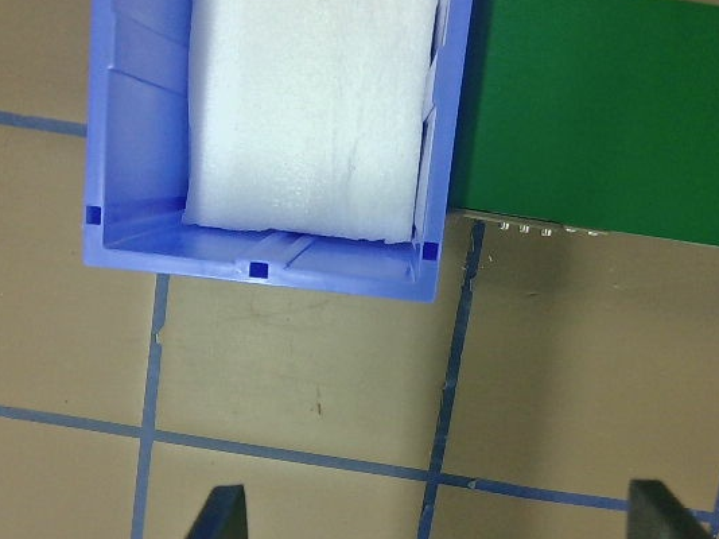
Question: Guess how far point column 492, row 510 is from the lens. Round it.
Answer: About 52 centimetres.

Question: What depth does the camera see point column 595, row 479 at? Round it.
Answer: About 51 centimetres.

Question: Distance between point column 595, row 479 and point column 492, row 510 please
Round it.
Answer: About 9 centimetres.

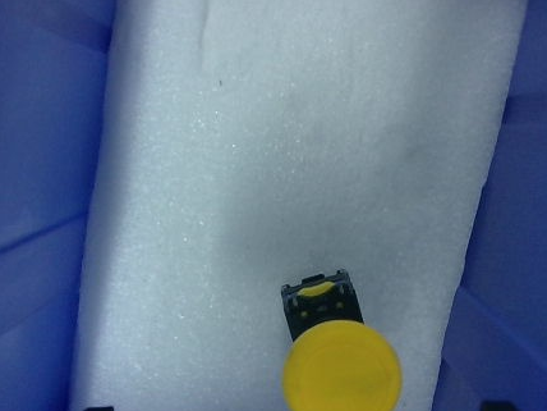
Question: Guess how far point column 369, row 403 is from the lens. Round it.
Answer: About 19 centimetres.

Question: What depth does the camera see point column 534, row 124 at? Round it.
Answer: About 23 centimetres.

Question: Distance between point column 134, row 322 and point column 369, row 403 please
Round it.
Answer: About 12 centimetres.

